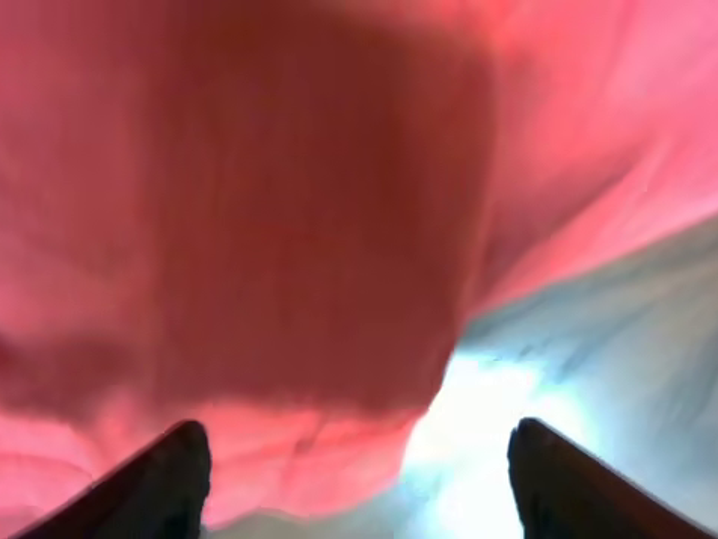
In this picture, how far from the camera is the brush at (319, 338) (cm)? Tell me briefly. The camera can't see the brush from here.
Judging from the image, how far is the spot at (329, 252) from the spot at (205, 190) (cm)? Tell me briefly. Close to 3.6 cm.
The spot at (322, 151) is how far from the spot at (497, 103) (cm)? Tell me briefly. That's roughly 4.6 cm.
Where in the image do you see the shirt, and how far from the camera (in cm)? (251, 225), 12.9 cm
